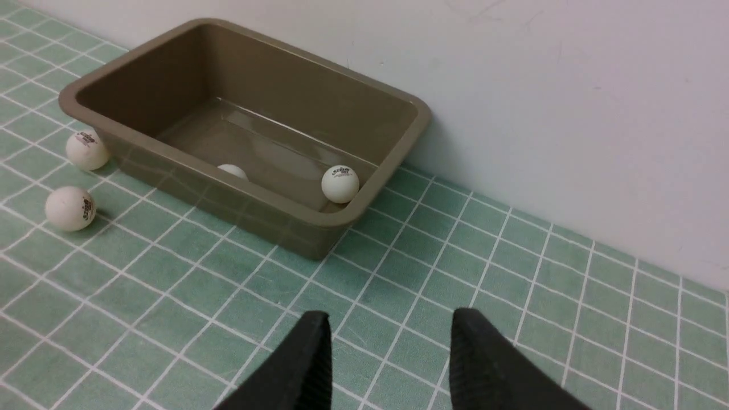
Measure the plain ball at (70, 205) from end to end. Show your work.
True size: about 4.0 cm
Edges: (70, 186), (70, 230)
Size in pixels = 230 - 186 = 44 px
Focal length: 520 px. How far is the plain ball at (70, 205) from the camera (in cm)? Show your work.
Depth = focal length * true size / size in pixels = 520 * 4.0 / 44 = 47.3 cm
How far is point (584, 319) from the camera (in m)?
0.50
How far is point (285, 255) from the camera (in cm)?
49.7
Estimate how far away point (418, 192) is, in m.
0.59
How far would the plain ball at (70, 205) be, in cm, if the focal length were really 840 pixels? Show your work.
Depth = focal length * true size / size in pixels = 840 * 4.0 / 44 = 76.4 cm
